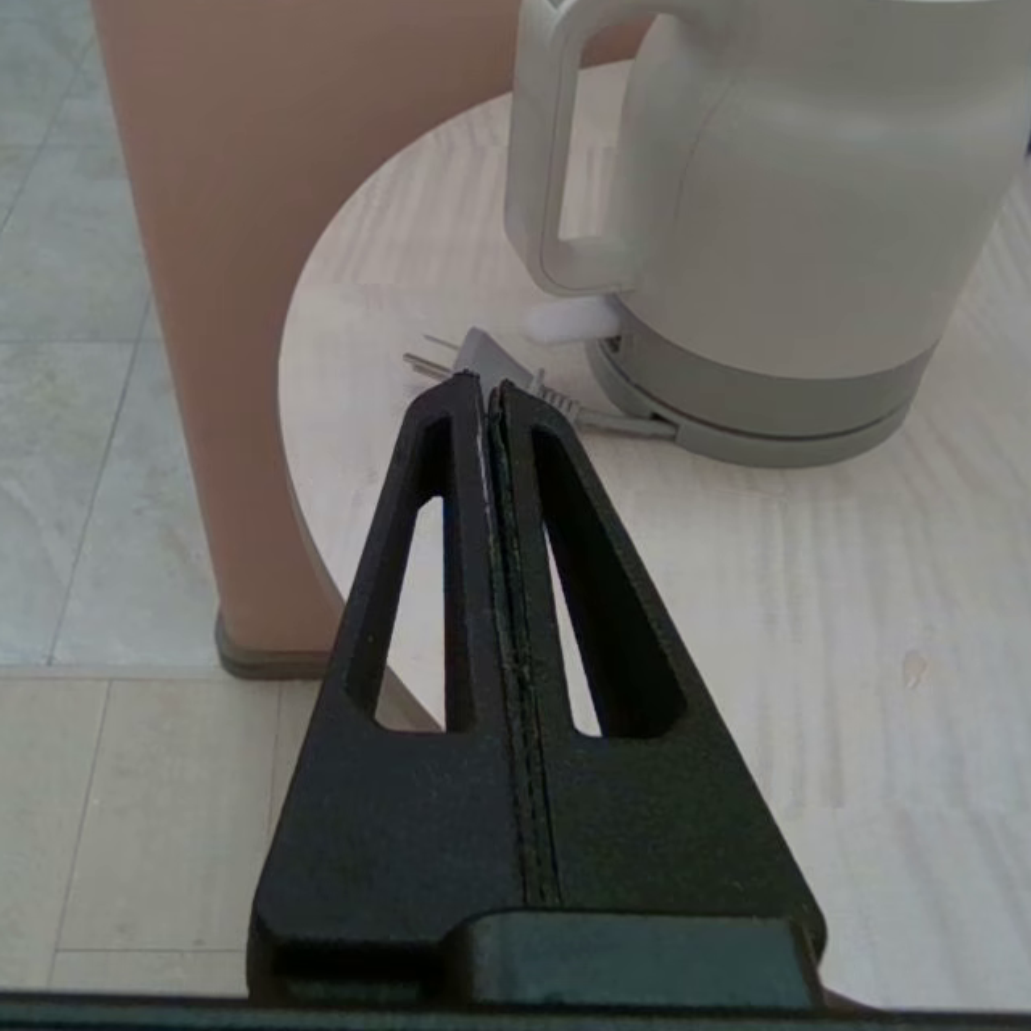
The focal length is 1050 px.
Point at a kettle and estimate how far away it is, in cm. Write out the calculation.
Pixel: (775, 161)
Edges: (514, 88), (1002, 202)
Apparent size = sqrt((1002 - 514)^2 + (202 - 88)^2) = 501 px
Physical size: about 17.7 cm
Depth = focal length * physical size / apparent size = 1050 * 17.7 / 501 = 37.1 cm
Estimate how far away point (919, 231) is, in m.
0.367
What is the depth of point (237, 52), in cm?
72.5
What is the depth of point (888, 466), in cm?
43.6
